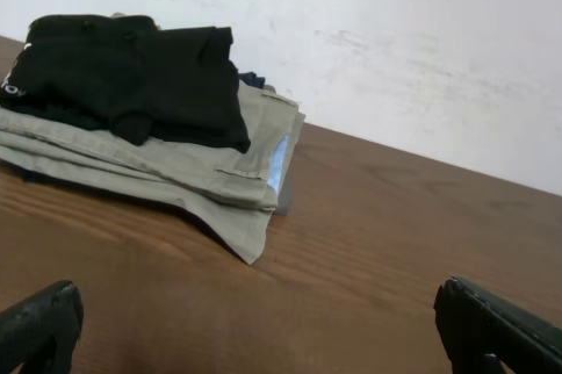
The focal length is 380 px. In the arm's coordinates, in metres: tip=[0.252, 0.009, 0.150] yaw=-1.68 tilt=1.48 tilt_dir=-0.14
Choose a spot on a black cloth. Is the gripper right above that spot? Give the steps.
Black cloth: at (112, 73)
Spot straight below the gripper: below the image
Offset right in the image ~ -0.114 m
Offset up in the image ~ 0.253 m
Image right, in the arm's axes = (cos(yaw), sin(yaw)) = (cos(-1.68), sin(-1.68)) = (-0.109, -0.994)
Image up, in the arm's axes = (-sin(yaw), cos(yaw)) = (0.994, -0.109)
Move = offset right * image right + offset up * image up = -0.114 * (-0.109, -0.994) + 0.253 * (0.994, -0.109) = (0.264, 0.086) m
New position = tip + move = (0.252, 0.009) + (0.264, 0.086) = (0.516, 0.095) m
Distance to move = sqrt(0.264**2 + 0.086**2) = 0.278 m
Lined up (within 0.02 m)? 0.278 >= 0.02, so no
